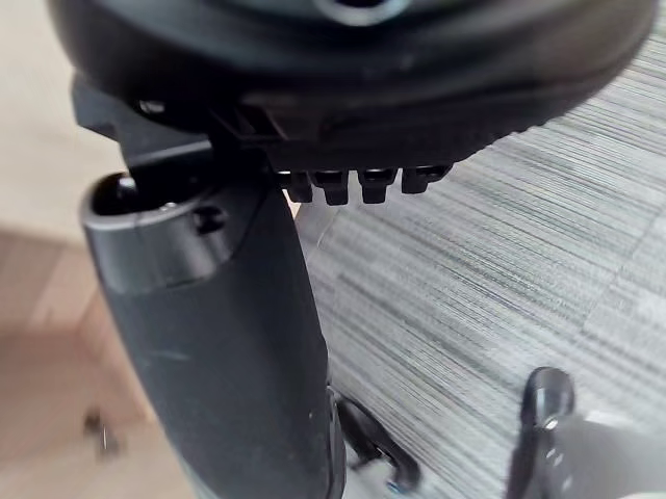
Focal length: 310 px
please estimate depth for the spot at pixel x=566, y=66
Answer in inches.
Its depth is about 1.8 inches.

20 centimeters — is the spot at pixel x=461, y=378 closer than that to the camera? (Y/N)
N

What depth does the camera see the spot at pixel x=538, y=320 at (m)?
Its depth is about 0.505 meters.

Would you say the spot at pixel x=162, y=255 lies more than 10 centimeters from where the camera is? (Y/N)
N

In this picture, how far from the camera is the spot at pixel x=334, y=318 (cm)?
It's 64.8 centimeters away.

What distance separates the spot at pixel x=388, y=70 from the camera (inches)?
1.6 inches or so.

